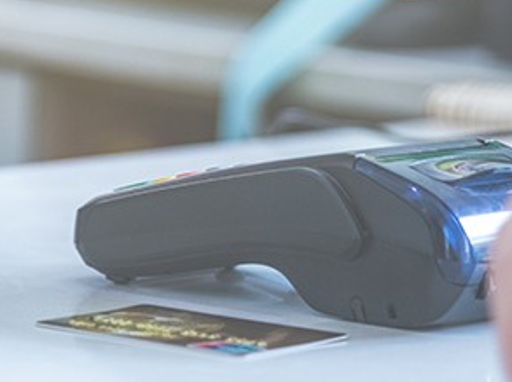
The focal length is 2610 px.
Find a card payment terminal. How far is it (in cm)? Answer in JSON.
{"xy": [325, 225], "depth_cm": 82.3}
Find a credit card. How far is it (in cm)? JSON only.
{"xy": [193, 332], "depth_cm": 80.8}
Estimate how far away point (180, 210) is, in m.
0.856
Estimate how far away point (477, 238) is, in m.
0.806
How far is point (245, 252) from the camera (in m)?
0.843
